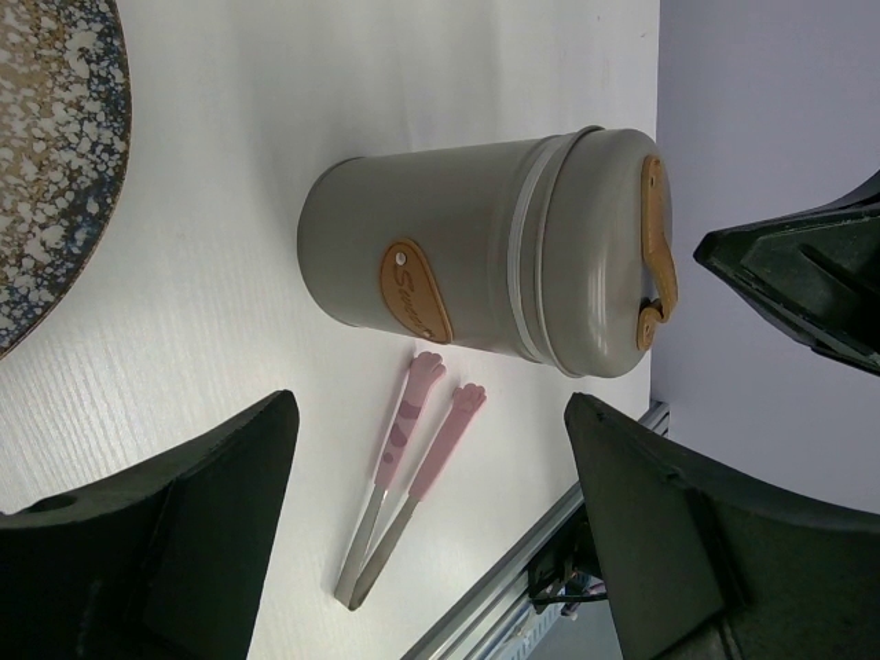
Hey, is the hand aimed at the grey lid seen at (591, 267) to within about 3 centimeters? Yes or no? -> no
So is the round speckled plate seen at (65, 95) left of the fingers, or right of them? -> Pretty sure it's left.
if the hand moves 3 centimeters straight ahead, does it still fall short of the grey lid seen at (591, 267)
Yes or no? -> yes
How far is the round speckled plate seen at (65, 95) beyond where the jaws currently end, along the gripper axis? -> Approximately 11.7 centimeters.
